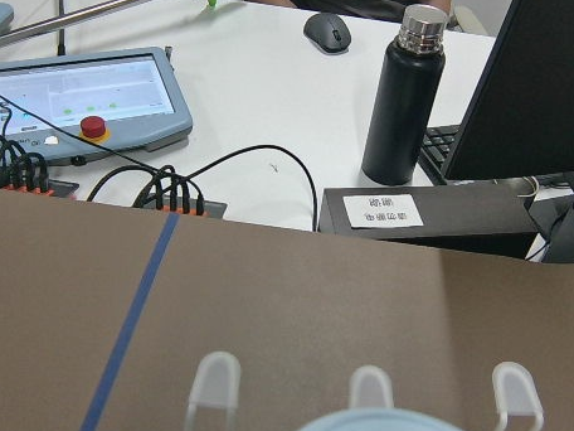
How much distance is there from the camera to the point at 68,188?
685 millimetres

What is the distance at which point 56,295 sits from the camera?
0.475 meters

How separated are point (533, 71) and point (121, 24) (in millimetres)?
749

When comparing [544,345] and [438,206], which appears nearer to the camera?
[544,345]

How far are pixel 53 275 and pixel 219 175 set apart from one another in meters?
0.297

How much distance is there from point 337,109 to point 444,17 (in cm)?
27.8

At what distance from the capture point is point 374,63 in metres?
0.985

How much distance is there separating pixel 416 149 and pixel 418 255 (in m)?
0.231

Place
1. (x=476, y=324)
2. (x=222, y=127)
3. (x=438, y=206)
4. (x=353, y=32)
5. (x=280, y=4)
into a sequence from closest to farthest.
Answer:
(x=476, y=324) < (x=438, y=206) < (x=222, y=127) < (x=353, y=32) < (x=280, y=4)

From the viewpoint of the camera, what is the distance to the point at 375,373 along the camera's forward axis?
264mm

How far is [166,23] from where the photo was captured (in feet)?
3.356

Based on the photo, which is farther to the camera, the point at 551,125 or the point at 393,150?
the point at 393,150

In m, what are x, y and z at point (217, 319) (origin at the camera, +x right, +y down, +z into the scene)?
(-0.055, 0.082, 0.469)

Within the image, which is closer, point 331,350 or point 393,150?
point 331,350

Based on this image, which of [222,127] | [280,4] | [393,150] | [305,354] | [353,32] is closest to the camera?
[305,354]

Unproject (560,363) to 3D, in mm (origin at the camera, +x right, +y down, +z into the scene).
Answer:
(220, 119, 461)

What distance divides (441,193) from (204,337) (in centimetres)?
33.3

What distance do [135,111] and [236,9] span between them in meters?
0.411

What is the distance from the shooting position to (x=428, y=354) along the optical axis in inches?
18.06

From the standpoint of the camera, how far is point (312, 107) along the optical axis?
875mm

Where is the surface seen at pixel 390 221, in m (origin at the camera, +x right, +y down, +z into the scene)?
(0.111, 0.006, 0.614)

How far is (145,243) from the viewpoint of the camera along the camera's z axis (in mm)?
521

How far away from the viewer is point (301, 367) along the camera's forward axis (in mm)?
443
